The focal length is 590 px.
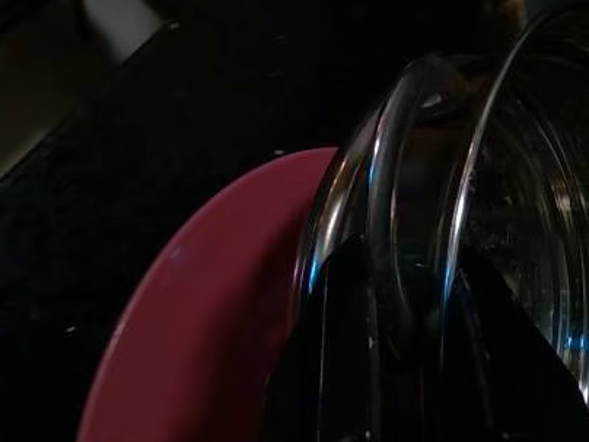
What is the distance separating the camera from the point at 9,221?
0.542 ft

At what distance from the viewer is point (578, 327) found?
0.618 ft

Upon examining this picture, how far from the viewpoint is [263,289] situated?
203 mm

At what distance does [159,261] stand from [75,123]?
5.1cm

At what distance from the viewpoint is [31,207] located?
0.169 m

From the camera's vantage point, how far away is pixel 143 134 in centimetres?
19.3

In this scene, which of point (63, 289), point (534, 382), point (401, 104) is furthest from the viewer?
point (63, 289)

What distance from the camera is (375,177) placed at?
0.095 metres

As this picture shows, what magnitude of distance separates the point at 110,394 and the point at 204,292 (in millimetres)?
40

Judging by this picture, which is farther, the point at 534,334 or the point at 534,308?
the point at 534,308

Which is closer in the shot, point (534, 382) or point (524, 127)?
point (534, 382)

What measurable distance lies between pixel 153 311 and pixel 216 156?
6.2cm

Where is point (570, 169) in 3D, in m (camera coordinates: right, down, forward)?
(0.090, -0.017, 0.183)

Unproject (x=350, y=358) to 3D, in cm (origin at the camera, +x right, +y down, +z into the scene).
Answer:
(0.7, 1.7, 7.6)

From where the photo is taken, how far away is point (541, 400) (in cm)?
7.0

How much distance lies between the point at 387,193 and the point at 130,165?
116 millimetres

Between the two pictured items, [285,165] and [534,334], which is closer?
[534,334]

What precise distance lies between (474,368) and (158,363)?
0.118 m

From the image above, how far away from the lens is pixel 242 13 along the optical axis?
22.7 centimetres

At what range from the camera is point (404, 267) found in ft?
0.295

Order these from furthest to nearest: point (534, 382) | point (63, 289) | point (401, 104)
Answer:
point (63, 289) > point (401, 104) > point (534, 382)

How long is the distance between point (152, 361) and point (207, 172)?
0.065 meters

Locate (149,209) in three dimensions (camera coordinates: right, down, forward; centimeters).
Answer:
(-4.5, -0.4, 18.9)
